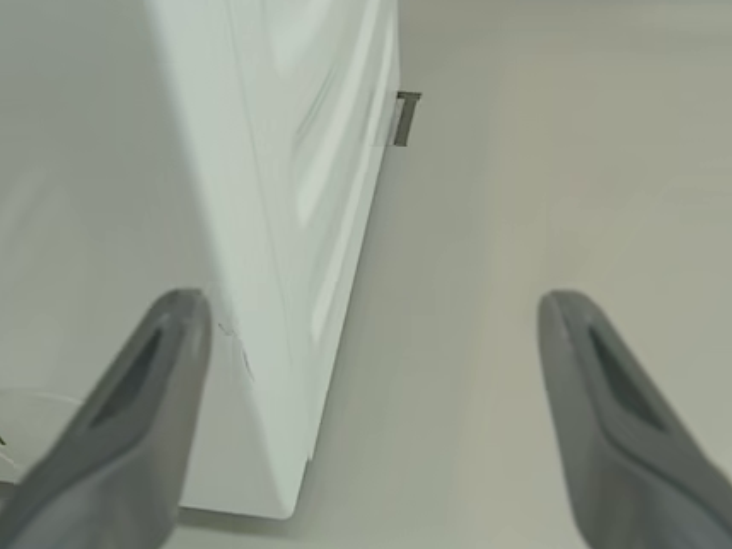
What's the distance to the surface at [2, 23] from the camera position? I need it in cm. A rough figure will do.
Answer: ~26 cm
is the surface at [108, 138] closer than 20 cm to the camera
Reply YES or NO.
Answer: NO
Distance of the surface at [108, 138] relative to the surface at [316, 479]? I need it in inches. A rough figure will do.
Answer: ~12 in
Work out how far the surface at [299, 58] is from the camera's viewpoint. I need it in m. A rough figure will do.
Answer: ~0.42 m
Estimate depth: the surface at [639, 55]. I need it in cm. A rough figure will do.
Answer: ~88 cm
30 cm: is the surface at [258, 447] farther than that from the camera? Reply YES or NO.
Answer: YES
